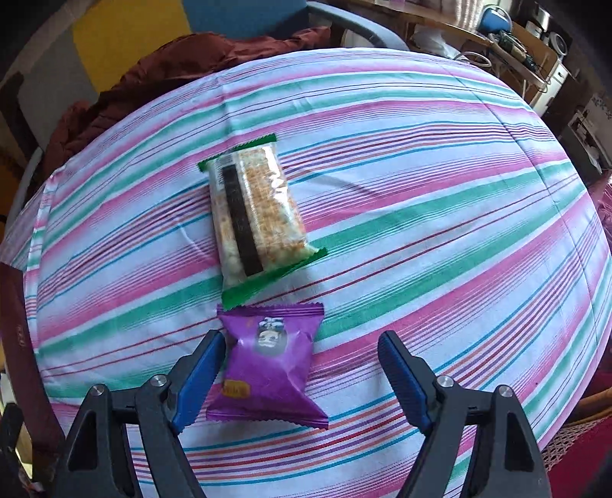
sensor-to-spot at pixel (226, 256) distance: 12.5 cm.
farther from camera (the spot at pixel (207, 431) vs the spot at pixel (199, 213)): The spot at pixel (199, 213).
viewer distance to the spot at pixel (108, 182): 17.6 cm.
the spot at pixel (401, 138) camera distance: 16.5 cm.
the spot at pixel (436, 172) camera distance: 15.4 cm.
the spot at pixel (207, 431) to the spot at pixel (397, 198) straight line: 19.7 cm.
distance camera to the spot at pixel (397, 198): 14.9 cm.
